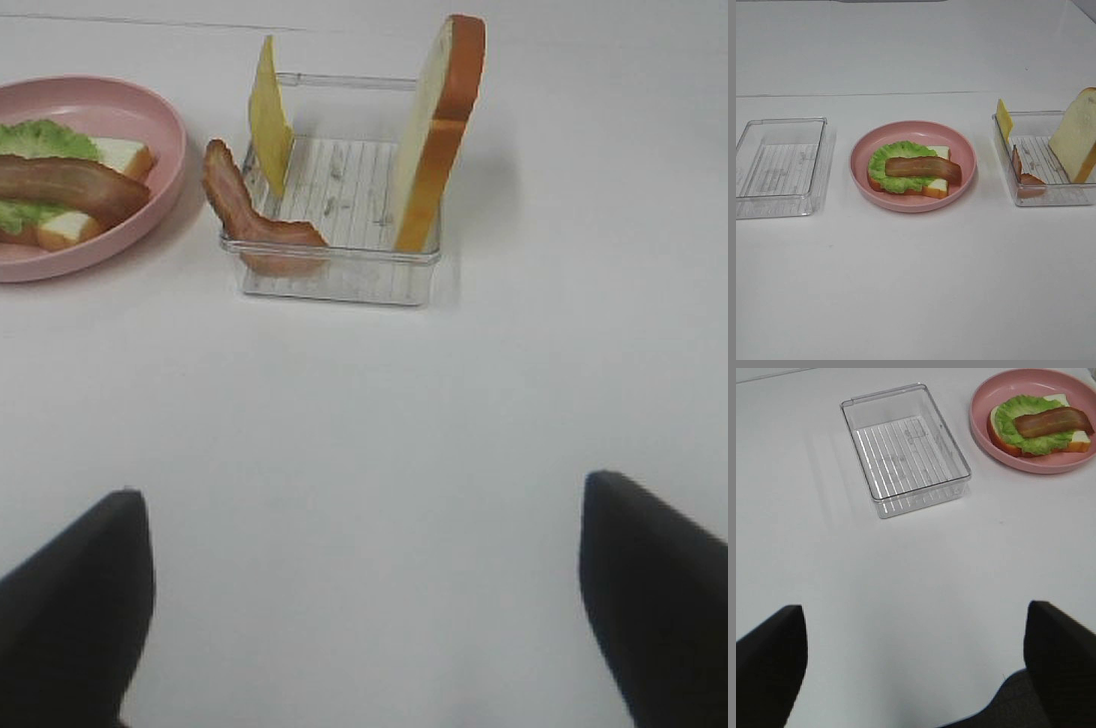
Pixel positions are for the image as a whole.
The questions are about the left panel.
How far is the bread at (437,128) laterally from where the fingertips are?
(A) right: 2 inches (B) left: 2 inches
(A)
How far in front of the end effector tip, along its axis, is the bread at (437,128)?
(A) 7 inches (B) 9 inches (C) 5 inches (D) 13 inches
(D)
